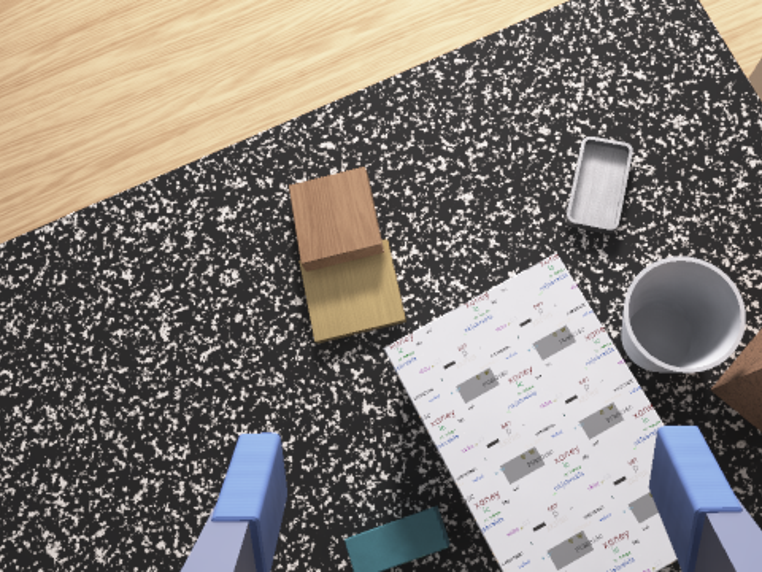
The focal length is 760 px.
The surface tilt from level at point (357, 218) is 9 degrees.
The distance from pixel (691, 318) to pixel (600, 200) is 5 inches.
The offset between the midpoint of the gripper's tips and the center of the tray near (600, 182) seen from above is 10 inches.
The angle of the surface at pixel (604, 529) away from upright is 90 degrees.
